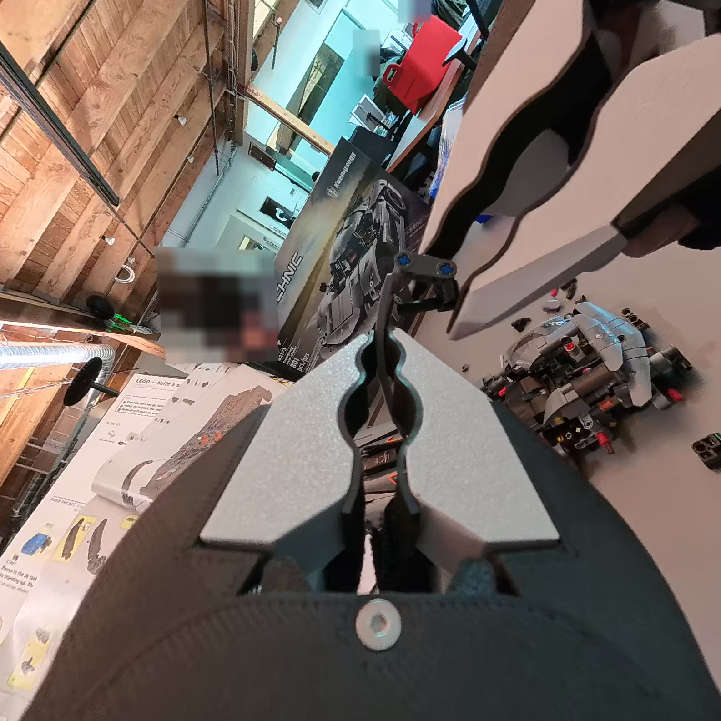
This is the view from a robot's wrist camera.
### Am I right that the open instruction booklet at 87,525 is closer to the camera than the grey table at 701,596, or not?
No.

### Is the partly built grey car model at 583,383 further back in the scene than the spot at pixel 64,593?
No.

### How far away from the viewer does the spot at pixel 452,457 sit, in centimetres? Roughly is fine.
Around 8 cm.

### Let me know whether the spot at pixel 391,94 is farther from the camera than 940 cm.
No.

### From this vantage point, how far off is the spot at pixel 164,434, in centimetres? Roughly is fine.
It's 52 cm away.

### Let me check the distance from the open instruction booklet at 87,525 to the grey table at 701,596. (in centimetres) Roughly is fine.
Roughly 58 cm.

